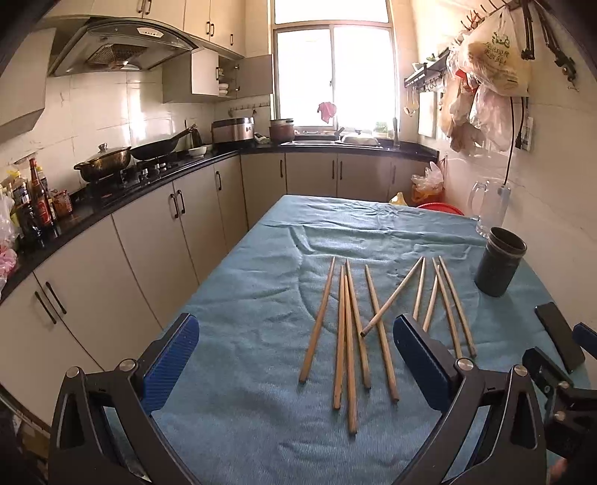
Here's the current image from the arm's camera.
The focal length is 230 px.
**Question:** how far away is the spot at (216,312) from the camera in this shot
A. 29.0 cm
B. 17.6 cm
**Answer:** A

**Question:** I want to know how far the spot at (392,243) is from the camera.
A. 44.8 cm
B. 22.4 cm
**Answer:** A

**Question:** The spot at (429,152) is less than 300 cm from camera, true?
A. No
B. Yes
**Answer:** B

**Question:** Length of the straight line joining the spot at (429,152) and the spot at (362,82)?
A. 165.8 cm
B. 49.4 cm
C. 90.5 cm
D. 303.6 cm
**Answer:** C

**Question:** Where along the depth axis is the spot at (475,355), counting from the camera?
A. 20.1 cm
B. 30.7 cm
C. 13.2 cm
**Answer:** A

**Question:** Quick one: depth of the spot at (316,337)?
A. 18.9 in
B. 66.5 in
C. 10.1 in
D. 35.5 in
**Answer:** C

